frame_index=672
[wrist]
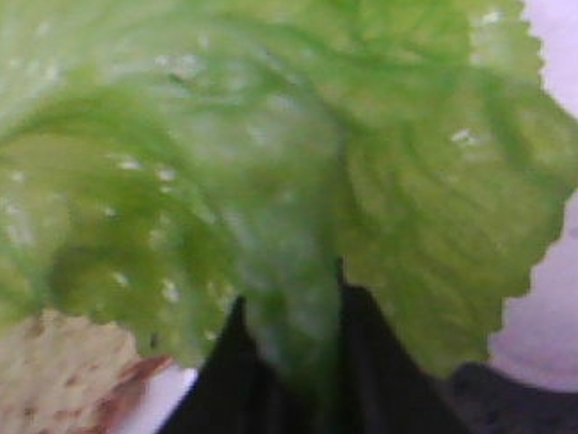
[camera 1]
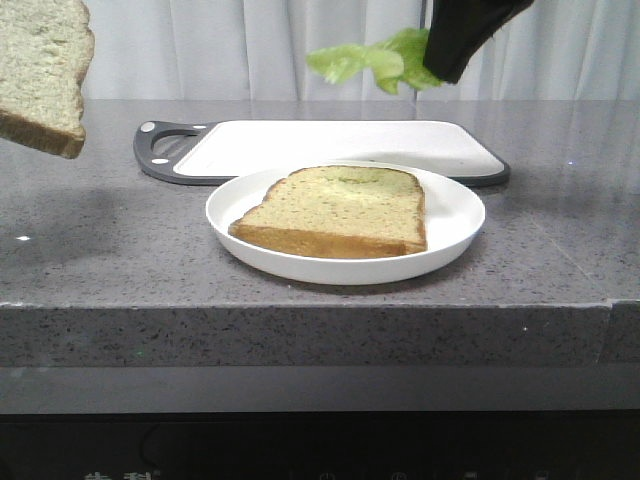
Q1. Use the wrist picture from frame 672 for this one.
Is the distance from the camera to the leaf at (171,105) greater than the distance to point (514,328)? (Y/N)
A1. N.

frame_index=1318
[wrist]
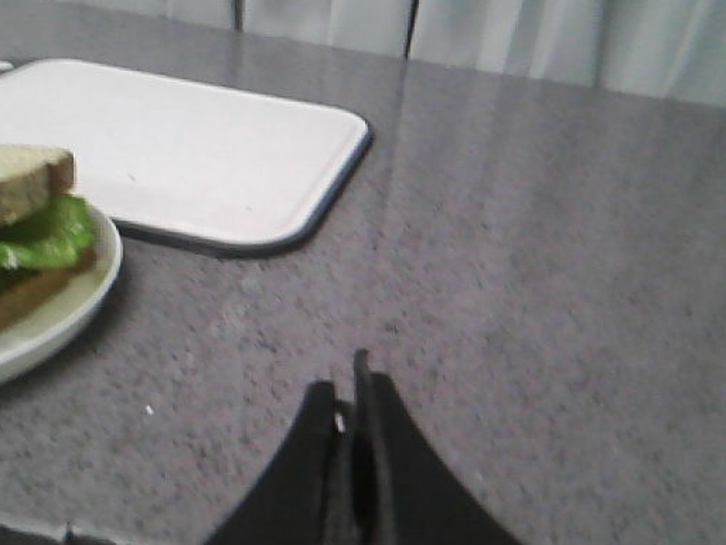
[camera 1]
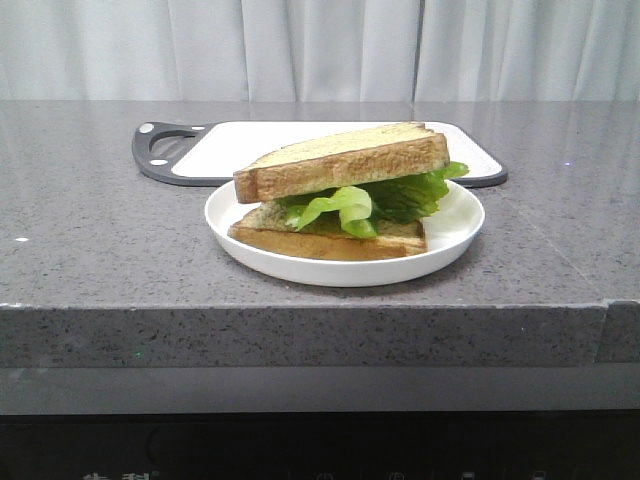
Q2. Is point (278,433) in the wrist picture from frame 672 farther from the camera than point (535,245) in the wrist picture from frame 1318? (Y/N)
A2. N.

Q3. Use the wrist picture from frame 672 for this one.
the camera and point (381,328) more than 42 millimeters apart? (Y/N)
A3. Y.

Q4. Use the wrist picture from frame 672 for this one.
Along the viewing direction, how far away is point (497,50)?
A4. 135 millimeters.

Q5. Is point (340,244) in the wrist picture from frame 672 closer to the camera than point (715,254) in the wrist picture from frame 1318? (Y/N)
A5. Y.

